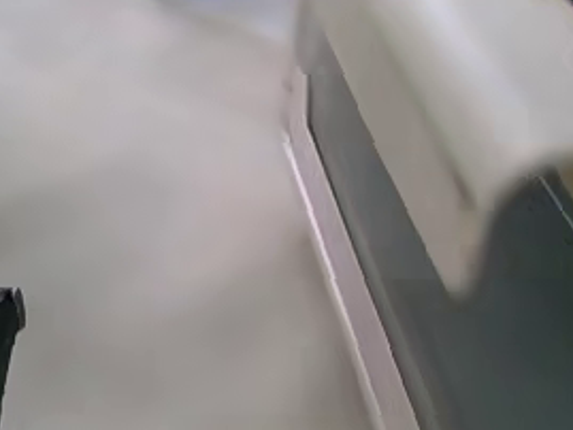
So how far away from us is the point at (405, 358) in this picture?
Roughly 228 millimetres from the viewpoint.
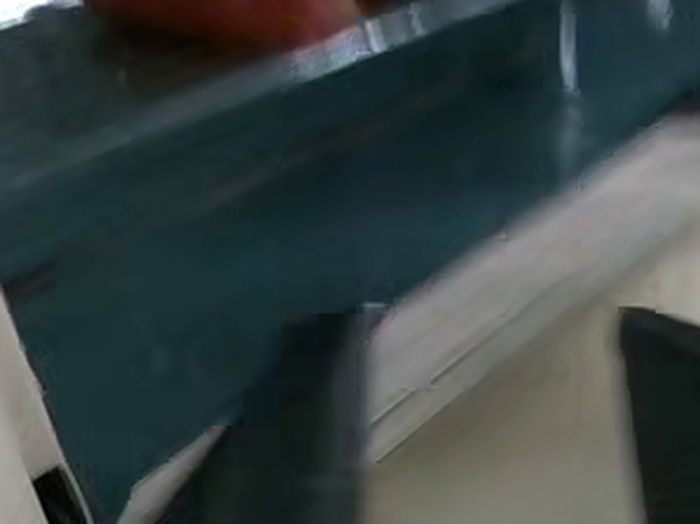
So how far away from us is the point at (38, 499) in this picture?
Roughly 156 millimetres from the viewpoint.
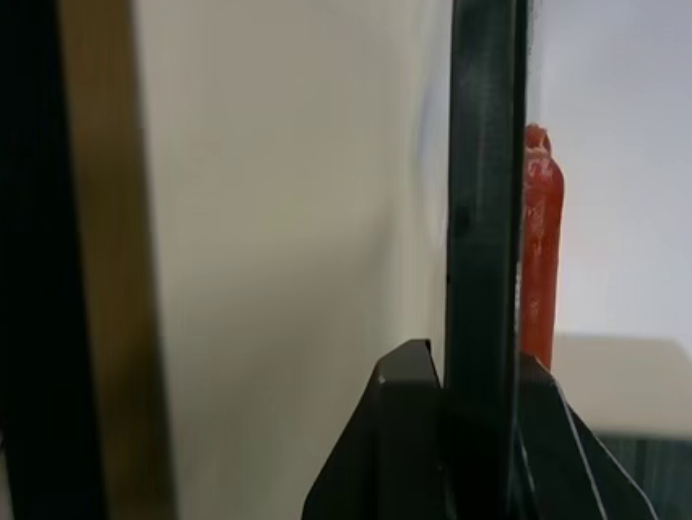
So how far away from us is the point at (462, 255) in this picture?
Roughly 61 millimetres from the viewpoint.
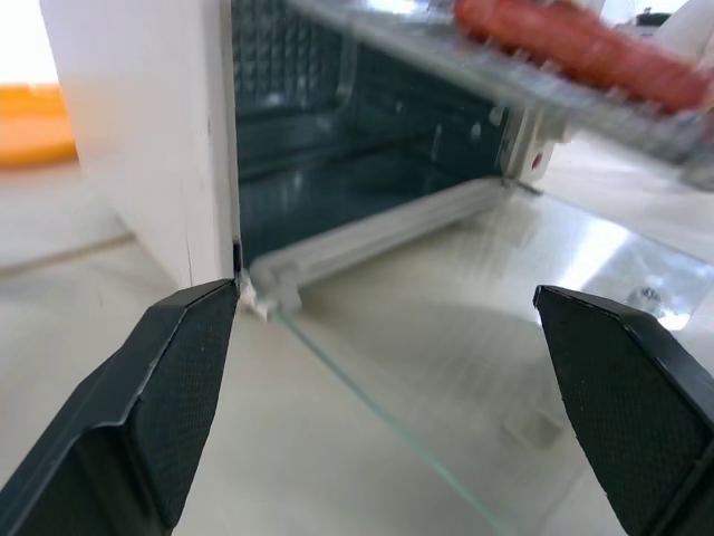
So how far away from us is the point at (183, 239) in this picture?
Roughly 223 millimetres from the viewpoint.
